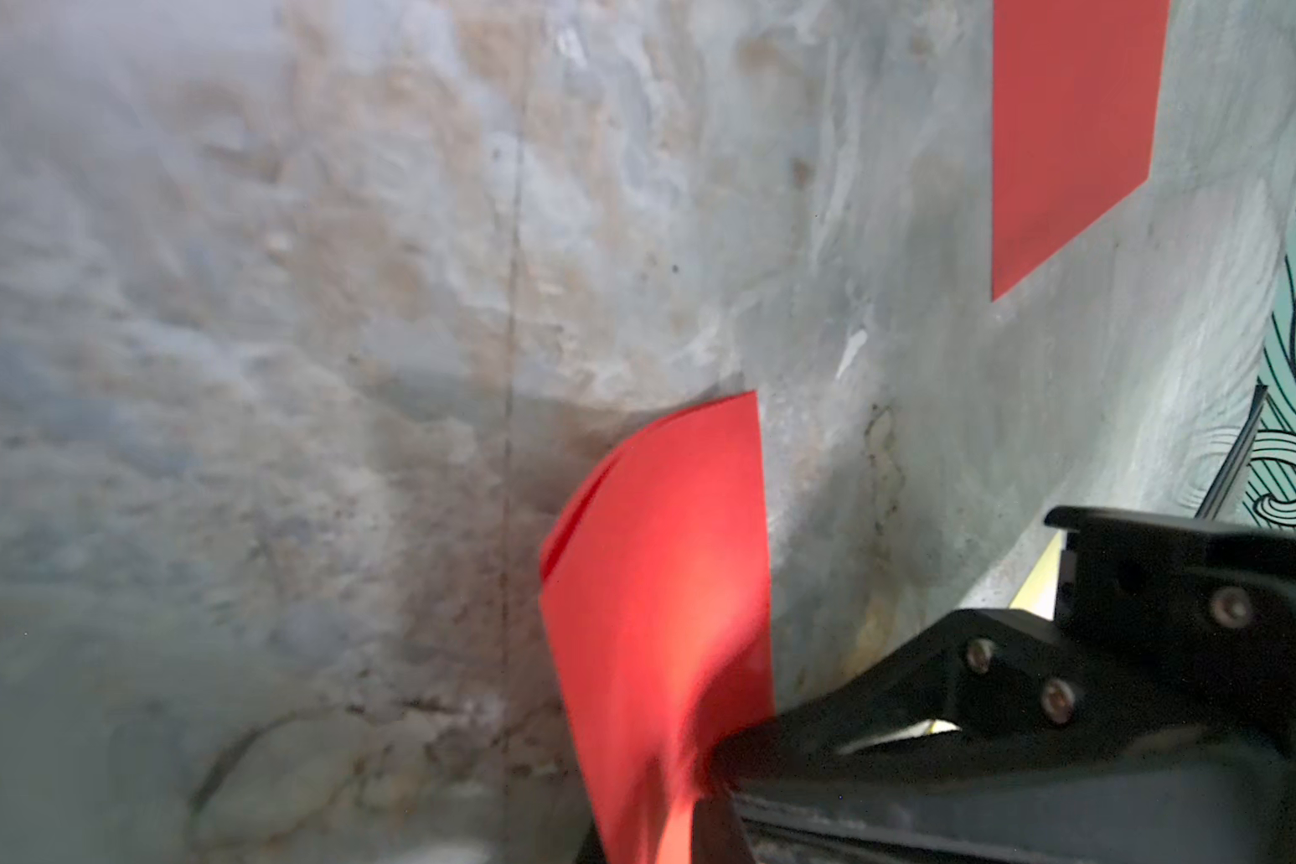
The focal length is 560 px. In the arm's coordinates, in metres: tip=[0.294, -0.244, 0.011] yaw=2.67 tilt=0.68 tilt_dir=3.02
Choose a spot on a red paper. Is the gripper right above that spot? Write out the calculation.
Red paper: pixel (1076, 47)
Going straight down, the gripper lands at: (661, 827)
Error right in the picture ≈ 0.141 m
Error up in the picture ≈ 0.144 m
Picture right, in the arm's axes = (cos(yaw), sin(yaw)) = (cos(2.67), sin(2.67)) = (-0.891, 0.454)
Picture up, in the arm's axes = (-sin(yaw), cos(yaw)) = (-0.454, -0.891)
Move = error right · picture right + error up · picture up = 0.141 · (-0.891, 0.454) + 0.144 · (-0.454, -0.891) = (-0.191, -0.064) m
Goal = tip + move = (0.294, -0.244) + (-0.191, -0.064) = (0.103, -0.308) m
Distance to move = √((-0.191)² + (-0.064)²) = 0.201 m
Lined up (within 0.02 m)? 0.201 ≥ 0.02, so no
